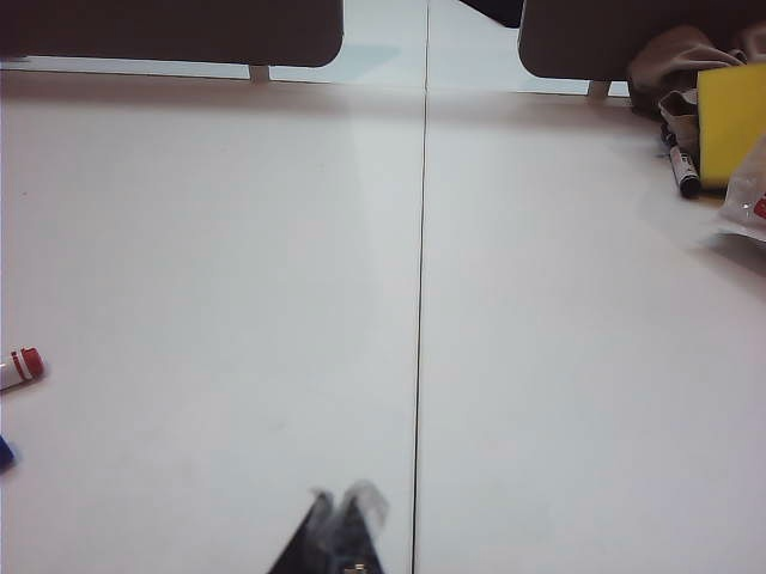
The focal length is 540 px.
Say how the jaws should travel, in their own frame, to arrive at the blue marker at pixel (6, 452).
Left by 15.5cm, down by 9.8cm, forward by 9.3cm.
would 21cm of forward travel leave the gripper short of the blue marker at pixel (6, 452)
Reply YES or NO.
NO.
